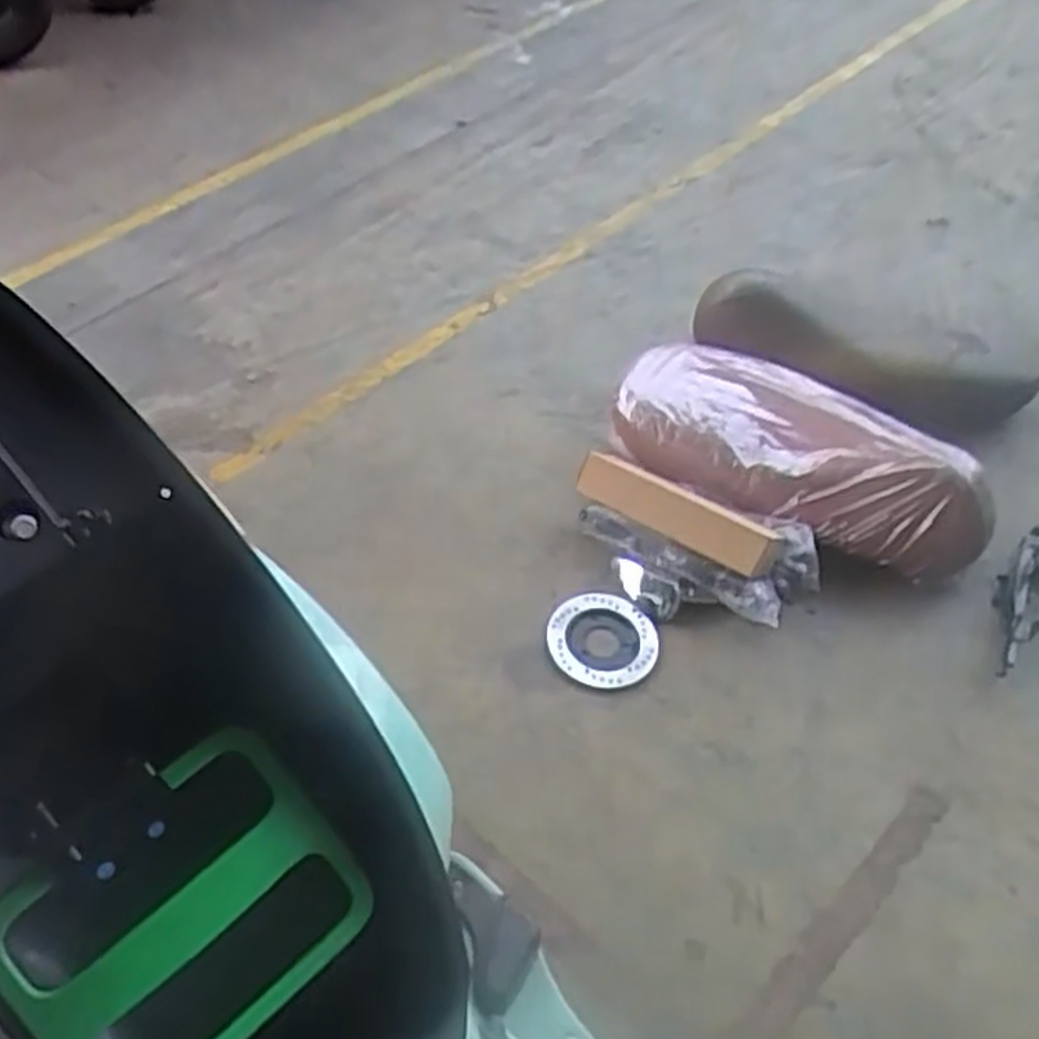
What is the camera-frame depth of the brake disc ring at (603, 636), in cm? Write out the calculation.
Edge pixels: (544, 641), (660, 642)
Real size parallel to the image plane ~ 17.8 cm
Size in the image = sqrt((660 - 544)**2 + (642 - 641)**2) = 116 px
Focal length ~ 960 px
Depth = focal length * real size / size in the image = 960 * 17.8 / 116 = 147.3 cm
